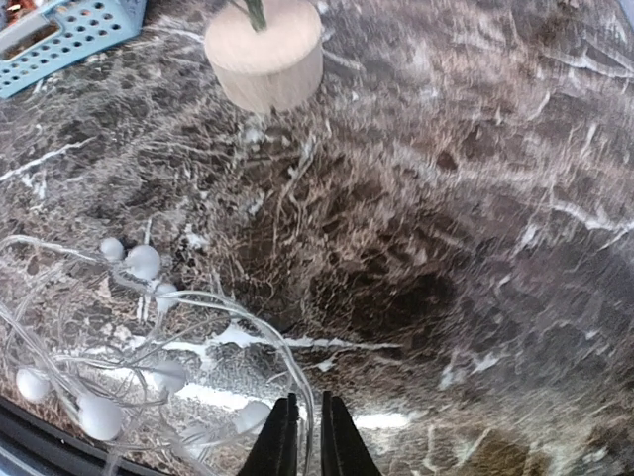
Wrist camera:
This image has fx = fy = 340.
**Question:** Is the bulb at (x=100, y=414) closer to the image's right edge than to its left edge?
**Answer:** No.

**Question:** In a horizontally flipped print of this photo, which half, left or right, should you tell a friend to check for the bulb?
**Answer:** Right.

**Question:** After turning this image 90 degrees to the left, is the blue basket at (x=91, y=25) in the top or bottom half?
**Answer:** Bottom.

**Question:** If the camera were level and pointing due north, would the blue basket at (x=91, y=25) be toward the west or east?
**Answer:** West.

